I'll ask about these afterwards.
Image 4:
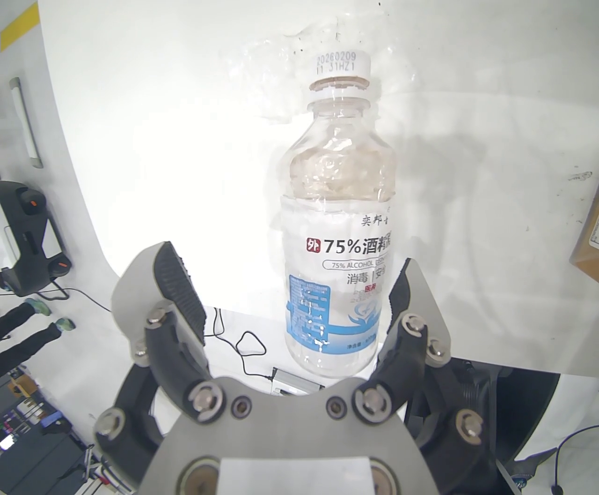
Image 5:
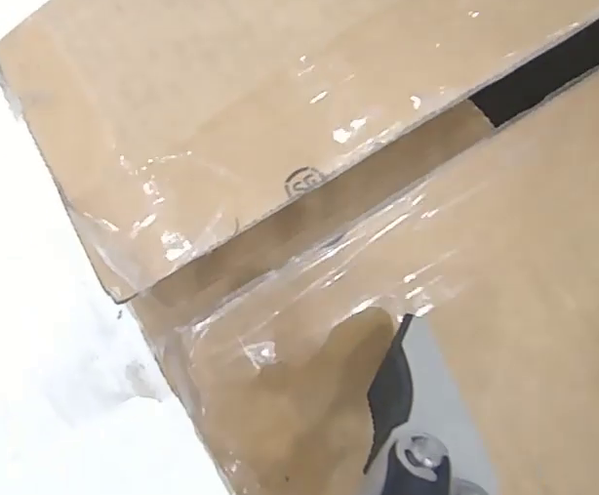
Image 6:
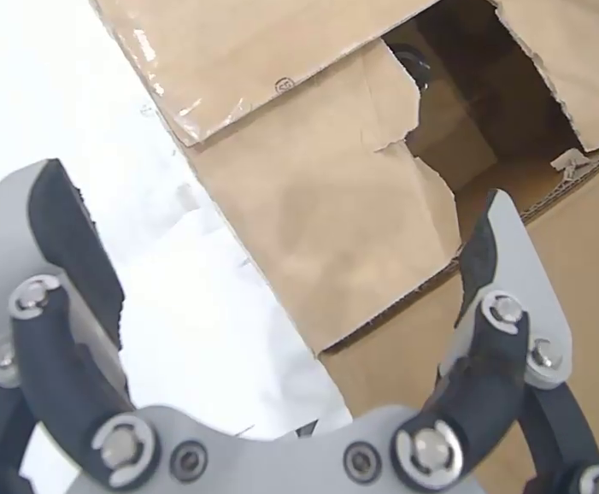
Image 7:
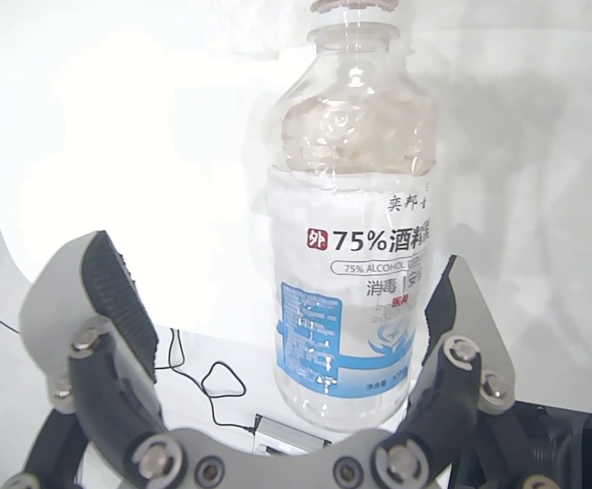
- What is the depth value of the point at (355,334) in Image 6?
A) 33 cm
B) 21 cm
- B
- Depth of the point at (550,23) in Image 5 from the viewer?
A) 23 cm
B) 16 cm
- B
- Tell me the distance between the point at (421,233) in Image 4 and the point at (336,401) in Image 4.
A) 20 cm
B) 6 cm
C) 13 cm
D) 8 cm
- C
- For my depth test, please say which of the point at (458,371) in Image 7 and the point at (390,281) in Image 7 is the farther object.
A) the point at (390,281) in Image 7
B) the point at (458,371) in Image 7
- A
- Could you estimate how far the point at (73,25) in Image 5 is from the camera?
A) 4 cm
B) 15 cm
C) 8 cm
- B
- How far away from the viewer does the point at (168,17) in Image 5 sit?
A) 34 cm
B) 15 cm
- B
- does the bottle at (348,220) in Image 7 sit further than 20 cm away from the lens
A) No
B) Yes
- A
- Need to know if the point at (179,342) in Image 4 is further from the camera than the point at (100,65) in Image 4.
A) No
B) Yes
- A
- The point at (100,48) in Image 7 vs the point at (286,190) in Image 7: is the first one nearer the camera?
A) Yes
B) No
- B
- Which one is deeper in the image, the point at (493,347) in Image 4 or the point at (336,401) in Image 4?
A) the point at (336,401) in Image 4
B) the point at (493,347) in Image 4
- B
